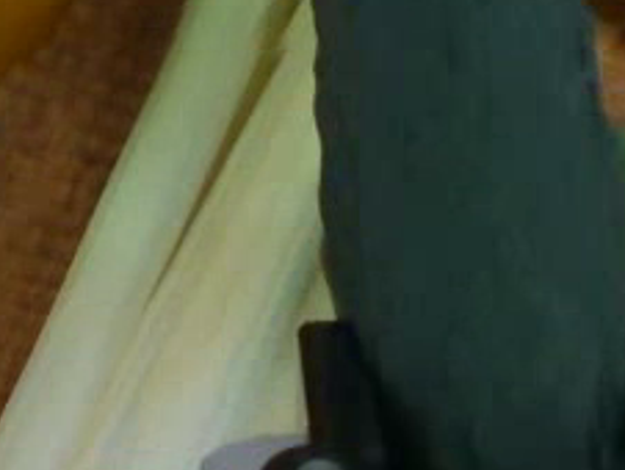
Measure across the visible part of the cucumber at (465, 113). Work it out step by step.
Real size: about 3.0 cm
Endpoints: (323, 130), (598, 98)
Size in the image = sqrt((598 - 323)^2 + (130 - 98)^2) = 277 px
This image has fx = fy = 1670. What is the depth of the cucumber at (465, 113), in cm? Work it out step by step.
Distance = focal length * real size / size in the image = 1670 * 3.0 / 277 = 18.1 cm
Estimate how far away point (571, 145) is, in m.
0.178
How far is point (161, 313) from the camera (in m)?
0.291
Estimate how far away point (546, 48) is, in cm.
18.0
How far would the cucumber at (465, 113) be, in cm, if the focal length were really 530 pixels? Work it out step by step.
Distance = focal length * real size / size in the image = 530 * 3.0 / 277 = 5.7 cm
